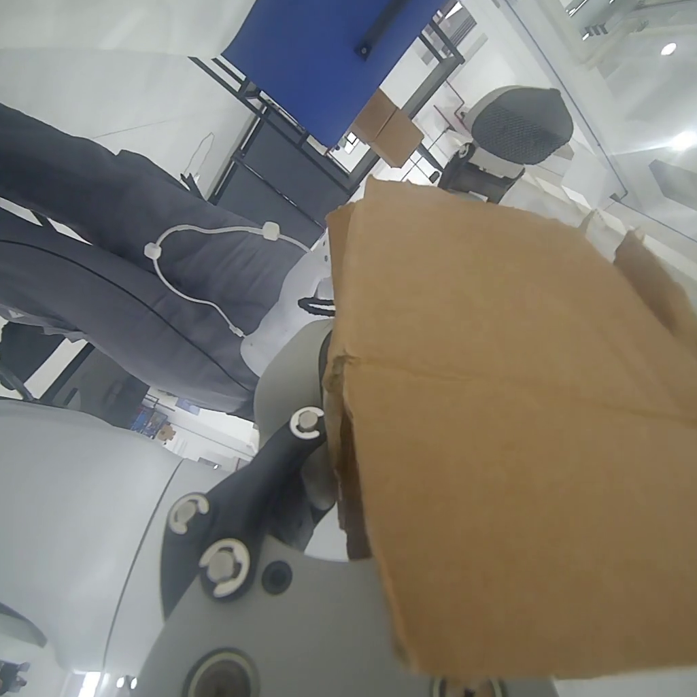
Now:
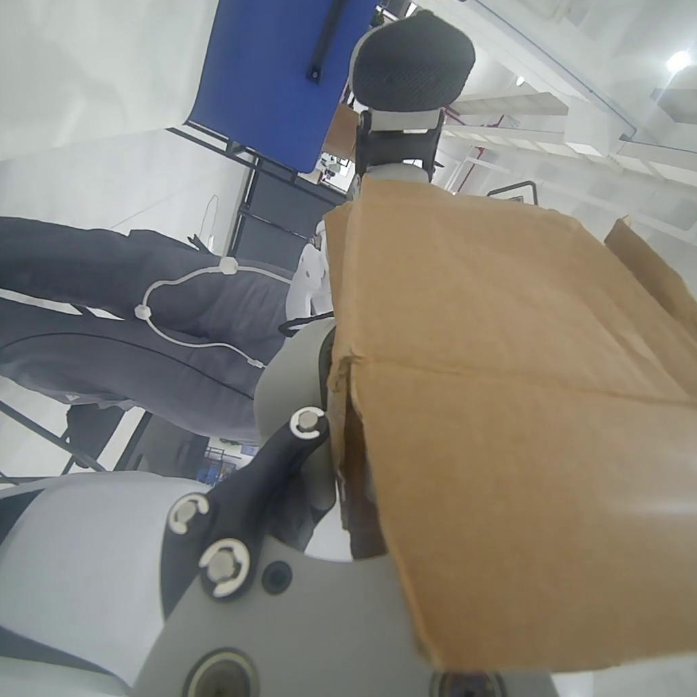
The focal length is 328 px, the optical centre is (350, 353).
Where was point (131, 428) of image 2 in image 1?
[68, 358]
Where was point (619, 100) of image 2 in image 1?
[620, 161]
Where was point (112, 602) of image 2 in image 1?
[40, 548]
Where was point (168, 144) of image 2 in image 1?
[179, 69]
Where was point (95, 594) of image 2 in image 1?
[23, 537]
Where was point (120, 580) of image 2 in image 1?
[52, 527]
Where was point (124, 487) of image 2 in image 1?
[68, 429]
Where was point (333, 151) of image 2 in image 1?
[358, 132]
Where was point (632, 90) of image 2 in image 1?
[635, 155]
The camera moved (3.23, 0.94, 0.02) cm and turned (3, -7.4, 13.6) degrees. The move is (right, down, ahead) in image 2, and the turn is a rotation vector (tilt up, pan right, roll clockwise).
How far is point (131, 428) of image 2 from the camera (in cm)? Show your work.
In image 1: (68, 358)
Lens distortion: too large to triangulate
Estimated depth: about 148.4 cm
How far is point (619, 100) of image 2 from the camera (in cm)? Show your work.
In image 1: (620, 161)
Lens distortion: too large to triangulate
Estimated depth: about 442.4 cm
